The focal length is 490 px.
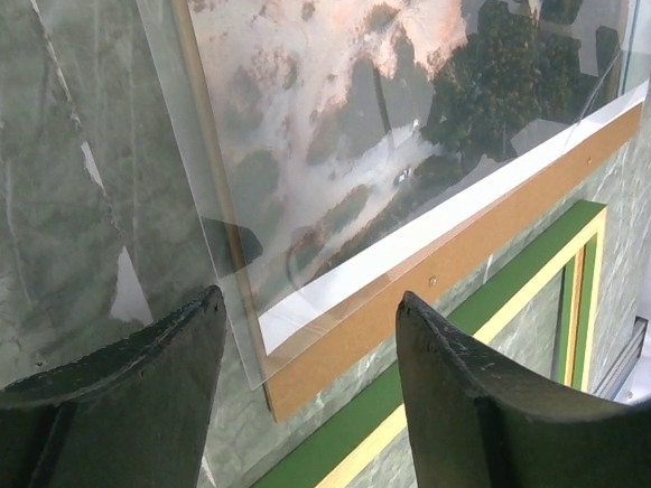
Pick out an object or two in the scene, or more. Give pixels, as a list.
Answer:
- clear sheet (184, 104)

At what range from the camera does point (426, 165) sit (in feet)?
0.683

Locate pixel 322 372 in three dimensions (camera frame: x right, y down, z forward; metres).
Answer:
(-0.001, 0.053, 0.201)

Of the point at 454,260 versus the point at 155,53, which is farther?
the point at 454,260

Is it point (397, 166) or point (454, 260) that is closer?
point (397, 166)

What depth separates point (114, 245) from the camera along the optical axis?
127mm

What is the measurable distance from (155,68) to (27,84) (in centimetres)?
2.9

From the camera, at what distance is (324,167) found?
169 mm

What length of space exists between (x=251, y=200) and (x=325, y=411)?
0.356 ft

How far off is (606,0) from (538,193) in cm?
12.4

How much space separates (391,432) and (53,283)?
15.8cm

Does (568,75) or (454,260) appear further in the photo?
(568,75)

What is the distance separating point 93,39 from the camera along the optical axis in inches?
4.29

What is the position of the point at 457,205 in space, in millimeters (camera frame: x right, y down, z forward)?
(65, -19, 236)

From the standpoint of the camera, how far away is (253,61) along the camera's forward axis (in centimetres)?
13.8

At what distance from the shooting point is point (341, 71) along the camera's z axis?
16.1 cm

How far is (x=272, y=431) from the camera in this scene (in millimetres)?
192

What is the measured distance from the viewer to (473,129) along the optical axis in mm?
226
